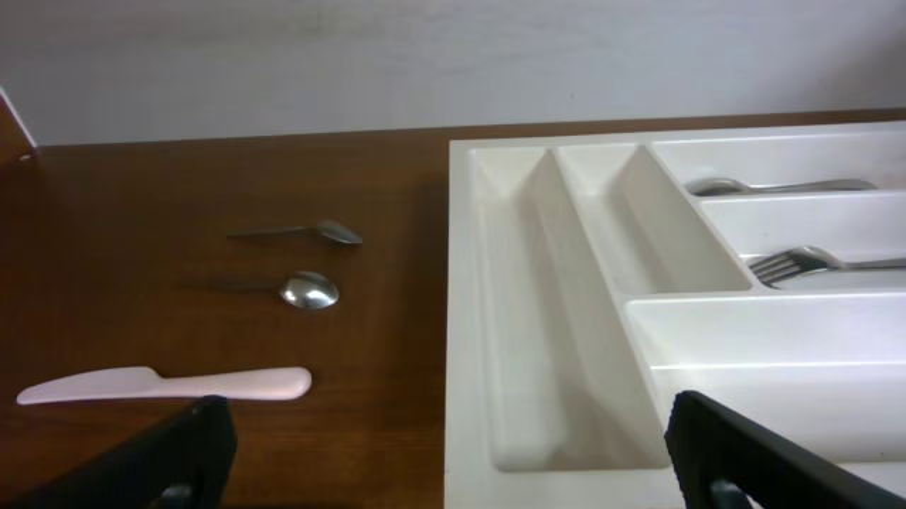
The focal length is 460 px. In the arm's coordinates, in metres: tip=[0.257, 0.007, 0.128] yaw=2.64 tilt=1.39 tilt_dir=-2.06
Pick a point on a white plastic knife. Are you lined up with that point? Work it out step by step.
White plastic knife: at (121, 382)
Where the gripper would land if lowered vertically: below the picture
Offset right in the picture ≈ -0.211 m
Offset up in the picture ≈ 0.120 m
Picture right, in the arm's axes = (cos(yaw), sin(yaw)) = (cos(2.64), sin(2.64)) = (-0.877, 0.481)
Picture up, in the arm's axes = (-sin(yaw), cos(yaw)) = (-0.481, -0.877)
Move = offset right * picture right + offset up * picture up = -0.211 * (-0.877, 0.481) + 0.120 * (-0.481, -0.877) = (0.127, -0.207) m
Goal = tip + move = (0.257, 0.007) + (0.127, -0.207) = (0.384, -0.200) m
Distance to move = sqrt(0.127^2 + (-0.207)^2) = 0.243 m
Lined up (within 0.02 m)? 0.243 >= 0.02, so no
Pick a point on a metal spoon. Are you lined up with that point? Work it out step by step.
Metal spoon: at (306, 290)
Where the gripper would land if lowered vertically: below the picture
Offset right in the picture ≈ -0.111 m
Offset up in the picture ≈ 0.191 m
Picture right, in the arm's axes = (cos(yaw), sin(yaw)) = (cos(2.64), sin(2.64)) = (-0.877, 0.481)
Picture up, in the arm's axes = (-sin(yaw), cos(yaw)) = (-0.481, -0.877)
Move = offset right * picture right + offset up * picture up = -0.111 * (-0.877, 0.481) + 0.191 * (-0.481, -0.877) = (0.005, -0.221) m
Goal = tip + move = (0.257, 0.007) + (0.005, -0.221) = (0.262, -0.214) m
Distance to move = sqrt(0.005^2 + (-0.221)^2) = 0.221 m
Lined up (within 0.02 m)? 0.221 >= 0.02, so no
